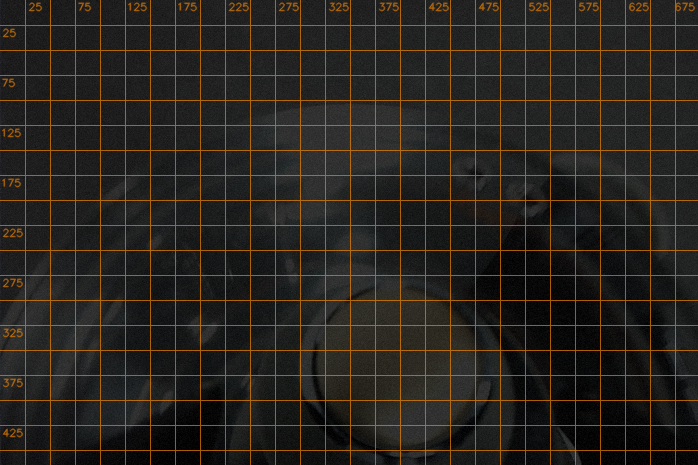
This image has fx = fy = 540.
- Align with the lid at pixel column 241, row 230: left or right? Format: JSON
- {"answer": "left"}
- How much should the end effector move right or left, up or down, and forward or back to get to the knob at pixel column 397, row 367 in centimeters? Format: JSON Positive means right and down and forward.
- {"right_cm": 0.1, "down_cm": -1.0, "forward_cm": -0.2}
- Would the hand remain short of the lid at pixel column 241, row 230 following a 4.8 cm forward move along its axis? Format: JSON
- {"answer": true}
